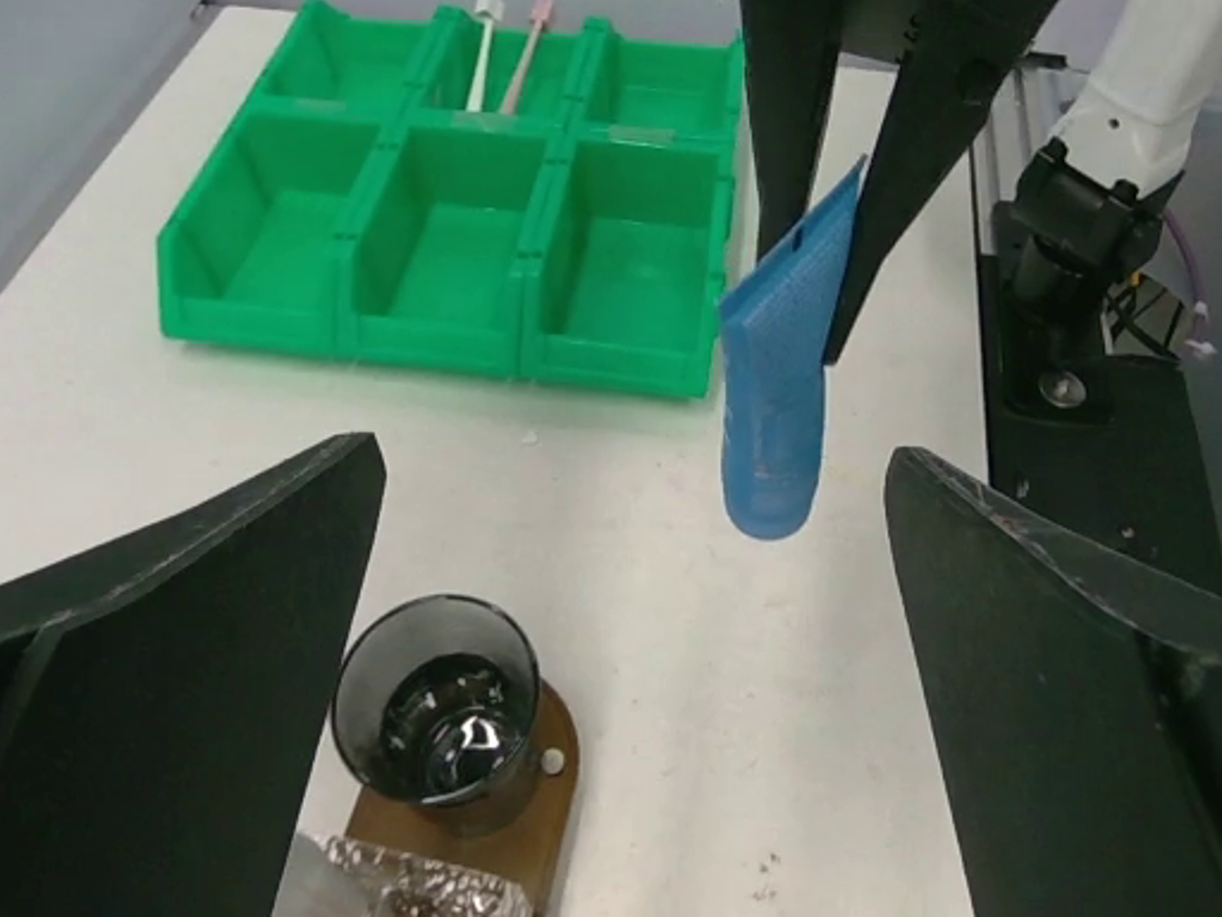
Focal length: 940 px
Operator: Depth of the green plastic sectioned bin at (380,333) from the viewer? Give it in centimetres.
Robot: about 60.0 cm
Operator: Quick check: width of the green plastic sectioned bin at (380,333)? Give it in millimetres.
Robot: about 366 mm
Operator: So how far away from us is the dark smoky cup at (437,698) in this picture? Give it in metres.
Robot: about 0.426 m
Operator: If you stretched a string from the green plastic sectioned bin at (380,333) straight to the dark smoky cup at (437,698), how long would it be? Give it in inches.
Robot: about 10.1 in
